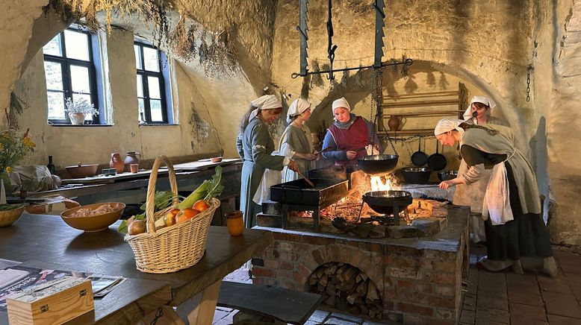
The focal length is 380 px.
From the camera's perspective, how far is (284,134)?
4500mm

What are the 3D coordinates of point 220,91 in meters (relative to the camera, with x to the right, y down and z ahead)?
(-1.24, -1.27, 6.82)

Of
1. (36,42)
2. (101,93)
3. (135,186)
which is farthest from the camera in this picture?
(101,93)

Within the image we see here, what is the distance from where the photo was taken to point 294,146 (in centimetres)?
442

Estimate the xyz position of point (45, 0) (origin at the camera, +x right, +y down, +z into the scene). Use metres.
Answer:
(-2.34, -1.56, 3.67)

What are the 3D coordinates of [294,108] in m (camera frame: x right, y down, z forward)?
(0.05, -0.63, 4.46)

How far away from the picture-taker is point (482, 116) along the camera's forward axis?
4531mm

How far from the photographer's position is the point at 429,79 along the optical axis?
7.04m

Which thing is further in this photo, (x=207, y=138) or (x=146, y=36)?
(x=207, y=138)

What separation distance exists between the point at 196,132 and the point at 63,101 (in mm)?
2351

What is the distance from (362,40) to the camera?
6023 mm

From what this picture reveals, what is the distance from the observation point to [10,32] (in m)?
3.46

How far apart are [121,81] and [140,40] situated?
0.96m

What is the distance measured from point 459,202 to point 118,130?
4838 mm

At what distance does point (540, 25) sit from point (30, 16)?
18.7ft

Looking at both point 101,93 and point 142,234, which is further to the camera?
point 101,93

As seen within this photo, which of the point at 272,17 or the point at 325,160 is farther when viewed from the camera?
the point at 272,17

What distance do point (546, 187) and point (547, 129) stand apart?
0.78m

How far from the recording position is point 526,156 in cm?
548

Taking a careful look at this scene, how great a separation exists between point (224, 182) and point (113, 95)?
2.20m

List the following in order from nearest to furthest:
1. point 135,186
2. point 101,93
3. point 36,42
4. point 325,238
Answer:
point 325,238 < point 36,42 < point 135,186 < point 101,93

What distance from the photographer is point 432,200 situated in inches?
152

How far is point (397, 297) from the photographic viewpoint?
2.79 m
